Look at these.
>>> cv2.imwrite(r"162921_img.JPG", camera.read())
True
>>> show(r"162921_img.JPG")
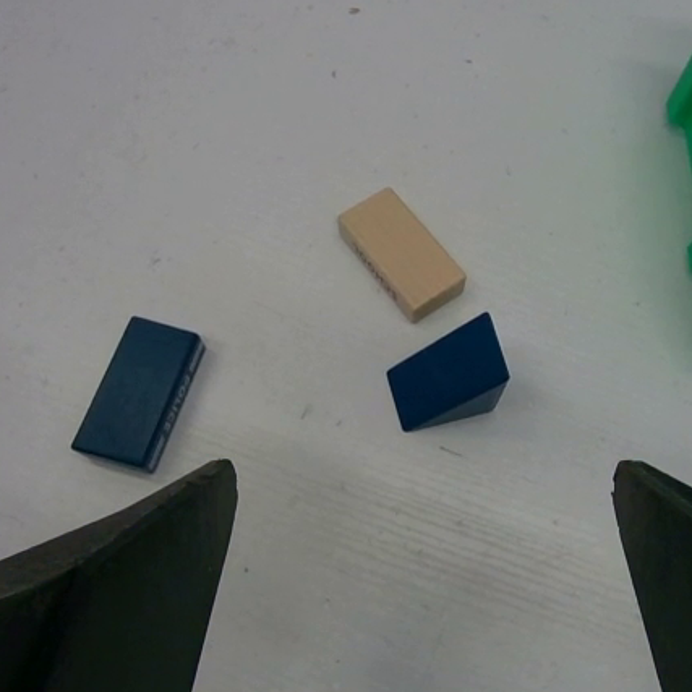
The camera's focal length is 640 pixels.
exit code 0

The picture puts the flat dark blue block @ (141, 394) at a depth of 24.9cm.
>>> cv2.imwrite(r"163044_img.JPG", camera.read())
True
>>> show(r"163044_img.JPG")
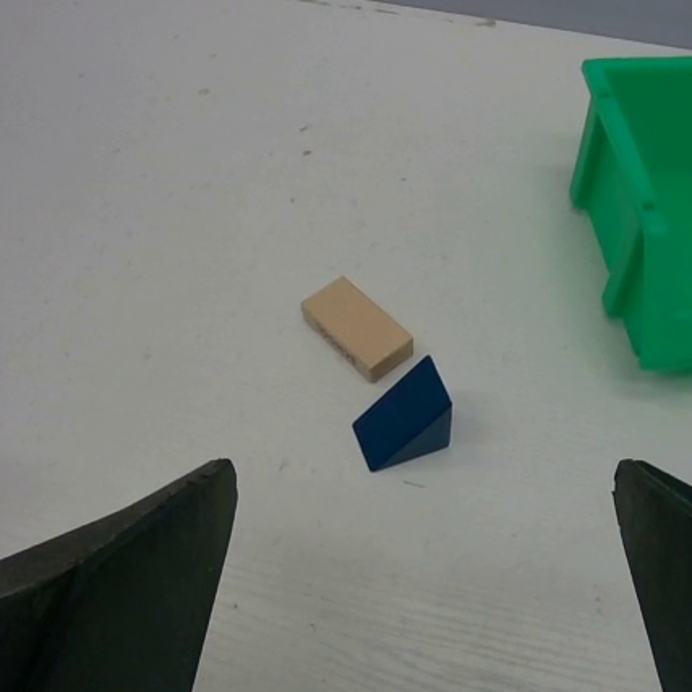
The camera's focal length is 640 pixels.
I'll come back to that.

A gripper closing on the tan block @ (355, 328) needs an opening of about 3.2cm.
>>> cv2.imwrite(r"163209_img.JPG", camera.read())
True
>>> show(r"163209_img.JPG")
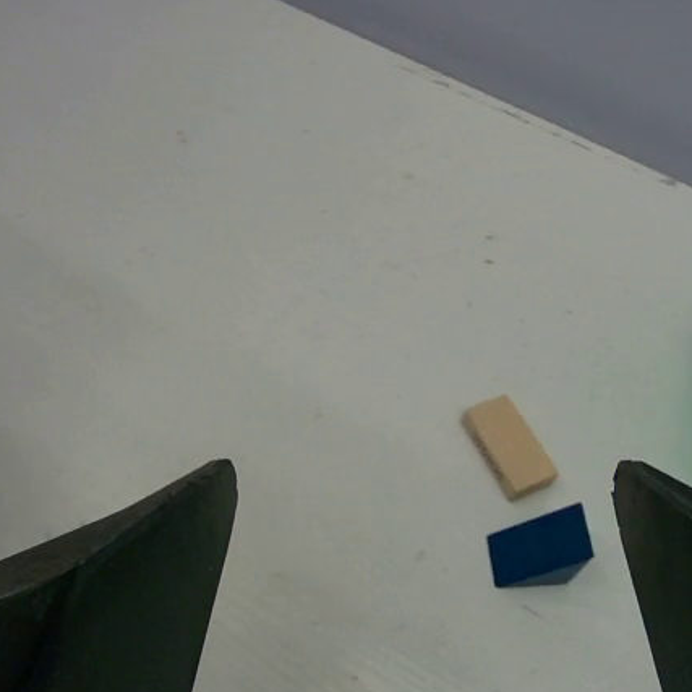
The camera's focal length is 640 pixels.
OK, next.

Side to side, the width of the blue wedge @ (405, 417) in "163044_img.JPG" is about 3.4cm.
